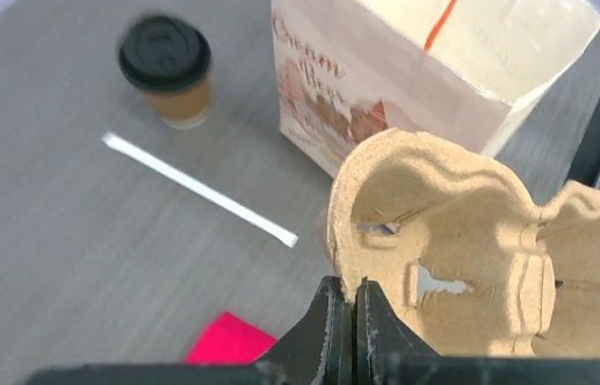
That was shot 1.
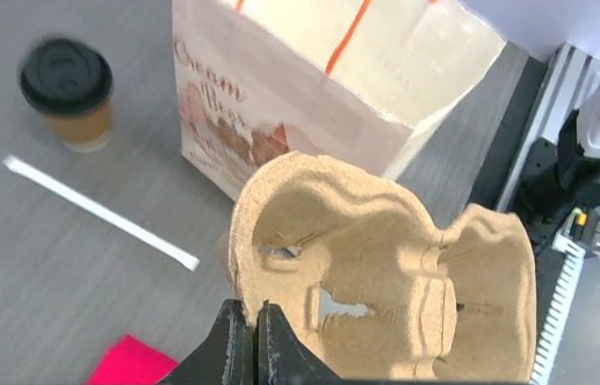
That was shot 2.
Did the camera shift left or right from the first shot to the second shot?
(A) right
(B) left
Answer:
A
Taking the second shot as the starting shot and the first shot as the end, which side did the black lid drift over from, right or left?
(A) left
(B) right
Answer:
A
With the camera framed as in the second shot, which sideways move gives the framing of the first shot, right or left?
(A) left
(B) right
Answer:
A
